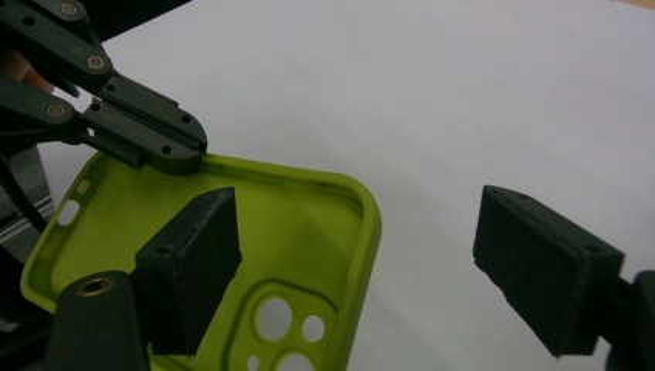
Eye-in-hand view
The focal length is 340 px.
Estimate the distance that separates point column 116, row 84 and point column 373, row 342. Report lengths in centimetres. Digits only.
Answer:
16.5
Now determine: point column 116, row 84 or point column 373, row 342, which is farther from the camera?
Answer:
point column 373, row 342
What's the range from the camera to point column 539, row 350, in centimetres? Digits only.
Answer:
16.2
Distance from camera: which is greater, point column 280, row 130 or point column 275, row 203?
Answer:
point column 280, row 130
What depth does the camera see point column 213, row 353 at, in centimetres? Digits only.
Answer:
10.8
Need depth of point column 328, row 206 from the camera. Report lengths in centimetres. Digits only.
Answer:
11.1
